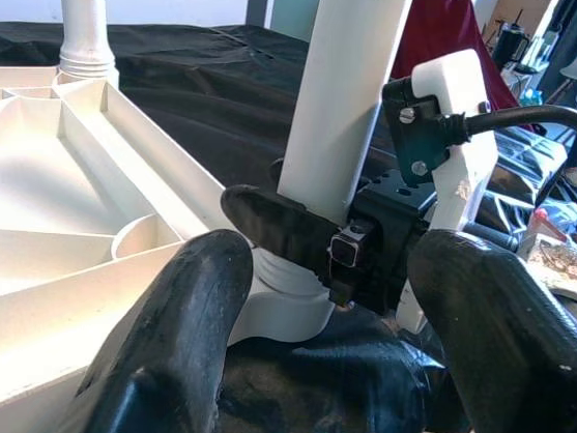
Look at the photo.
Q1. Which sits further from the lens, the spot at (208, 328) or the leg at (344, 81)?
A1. the leg at (344, 81)

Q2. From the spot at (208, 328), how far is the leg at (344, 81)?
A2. 12.4 cm

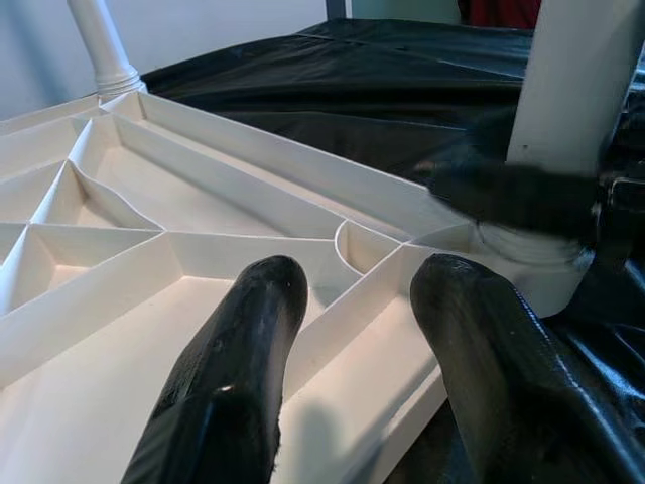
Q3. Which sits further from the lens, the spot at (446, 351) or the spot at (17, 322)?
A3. the spot at (17, 322)

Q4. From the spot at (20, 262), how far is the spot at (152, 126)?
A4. 25.6 cm

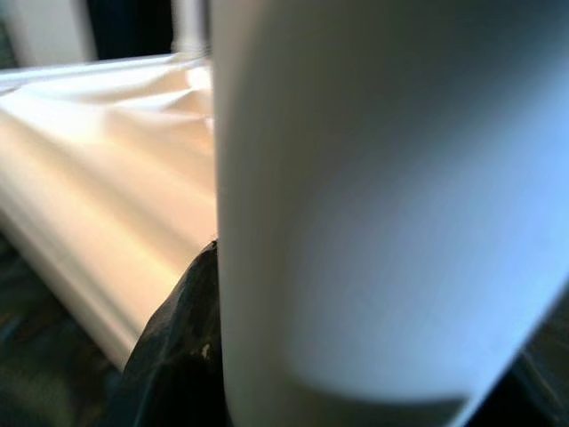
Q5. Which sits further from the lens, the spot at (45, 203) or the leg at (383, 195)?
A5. the spot at (45, 203)

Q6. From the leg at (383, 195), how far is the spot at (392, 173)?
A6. 0.3 cm

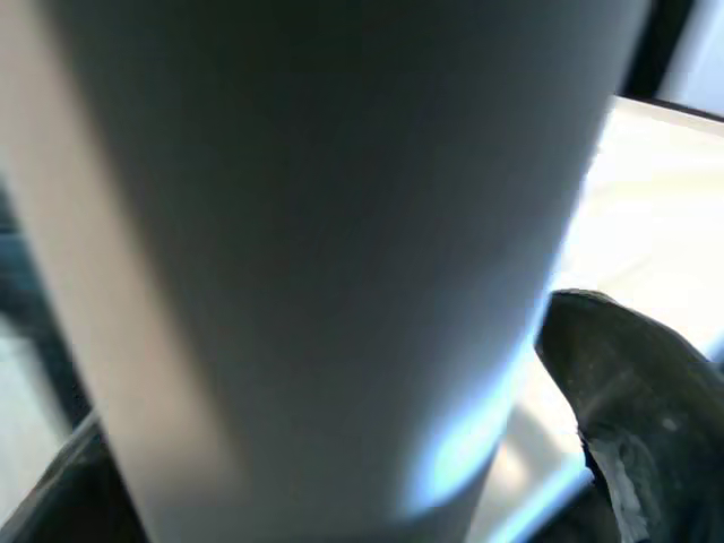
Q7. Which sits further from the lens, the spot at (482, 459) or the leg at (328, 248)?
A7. the spot at (482, 459)

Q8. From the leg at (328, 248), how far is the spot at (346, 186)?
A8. 0.7 cm

